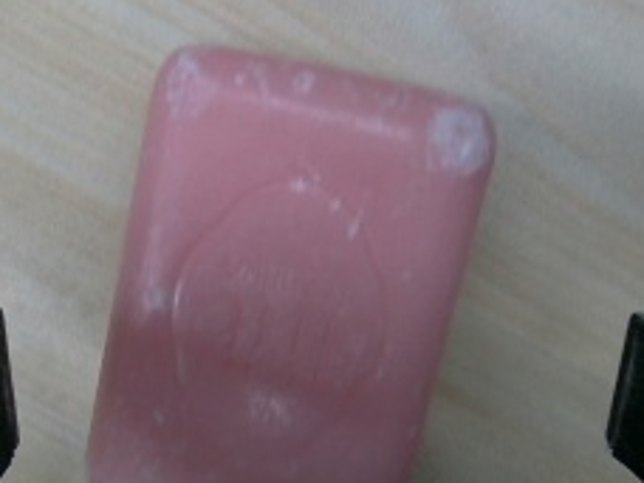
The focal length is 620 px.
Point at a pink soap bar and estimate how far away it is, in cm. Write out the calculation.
Location: (289, 297)
Edge pixels: (121, 261), (442, 341)
Size in pixels = √((442 − 121)² + (341 − 261)²) = 331 px
Real size ≈ 5.1 cm
Distance = focal length × real size / size in pixels = 620 × 5.1 / 331 = 9.6 cm
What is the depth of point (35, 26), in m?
0.119
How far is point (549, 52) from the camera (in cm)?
11.2
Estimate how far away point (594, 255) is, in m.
0.116
